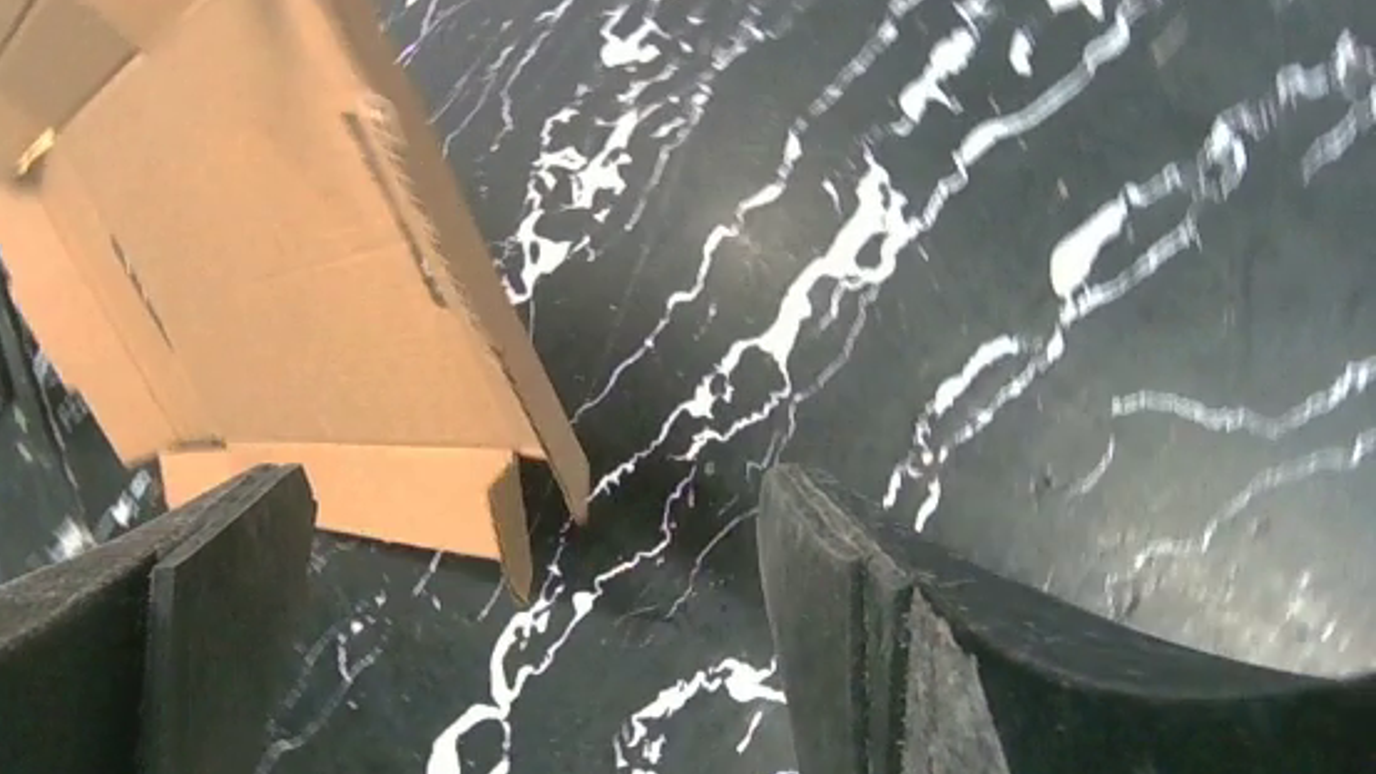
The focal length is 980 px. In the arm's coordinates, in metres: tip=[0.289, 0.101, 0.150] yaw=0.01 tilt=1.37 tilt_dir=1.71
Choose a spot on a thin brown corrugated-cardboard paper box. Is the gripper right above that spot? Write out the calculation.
Thin brown corrugated-cardboard paper box: at (240, 240)
Going straight down, the gripper lands at: (813, 629)
Offset right in the image ≈ -0.132 m
Offset up in the image ≈ 0.112 m
Image right, in the arm's axes = (cos(yaw), sin(yaw)) = (cos(0.01), sin(0.01)) = (1.000, 0.010)
Image up, in the arm's axes = (-sin(yaw), cos(yaw)) = (-0.010, 1.000)
Move = offset right × image right + offset up × image up = -0.132 × (1.000, 0.010) + 0.112 × (-0.010, 1.000) = (-0.133, 0.111) m
Goal = tip + move = (0.289, 0.101) + (-0.133, 0.111) = (0.156, 0.212) m
Length of the move = √((-0.133)² + 0.111²) = 0.173 m
Lined up (within 0.02 m)? 0.173 ≥ 0.02, so no
